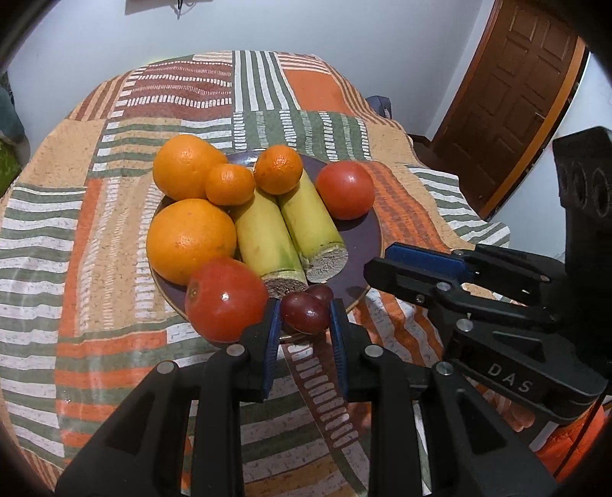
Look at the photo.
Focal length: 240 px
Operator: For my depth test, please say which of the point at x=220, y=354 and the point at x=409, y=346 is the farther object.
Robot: The point at x=409, y=346.
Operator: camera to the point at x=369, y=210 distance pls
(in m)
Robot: 0.203 m.
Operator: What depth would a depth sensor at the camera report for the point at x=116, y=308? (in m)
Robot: 0.125 m.
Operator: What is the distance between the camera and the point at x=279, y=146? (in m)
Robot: 0.157 m.
